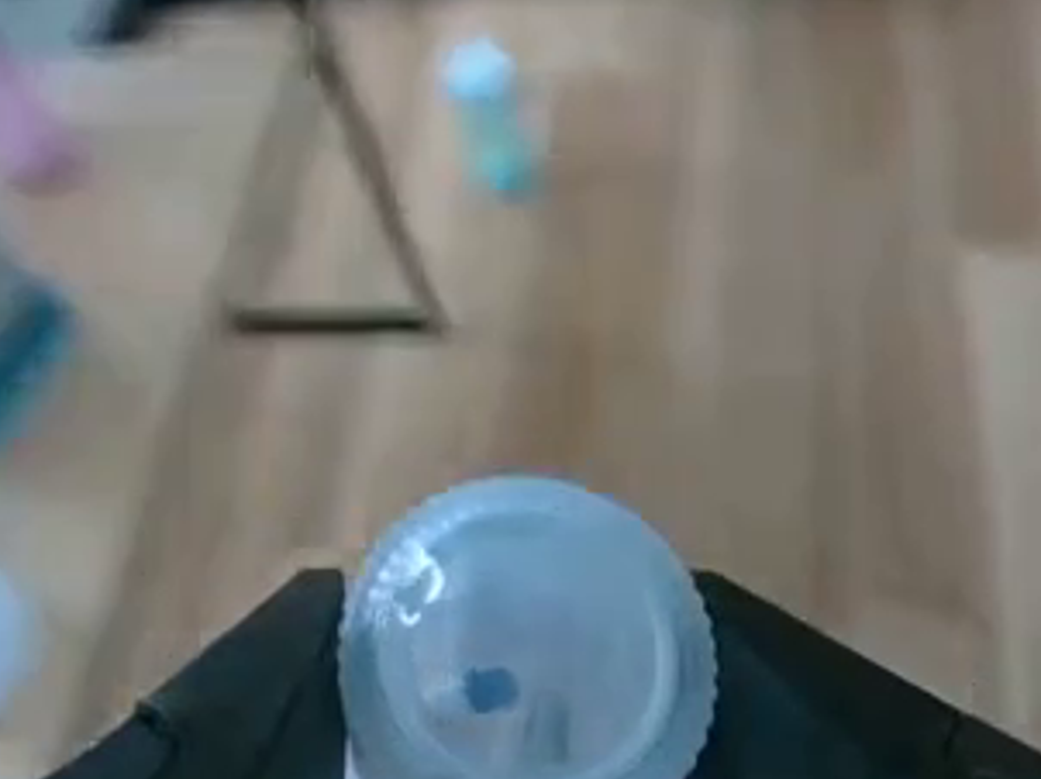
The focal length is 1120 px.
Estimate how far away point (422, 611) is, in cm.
9.4
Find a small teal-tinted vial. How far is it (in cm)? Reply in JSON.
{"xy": [477, 63], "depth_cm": 44.4}
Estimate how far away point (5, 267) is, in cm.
27.2
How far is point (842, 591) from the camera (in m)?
0.356
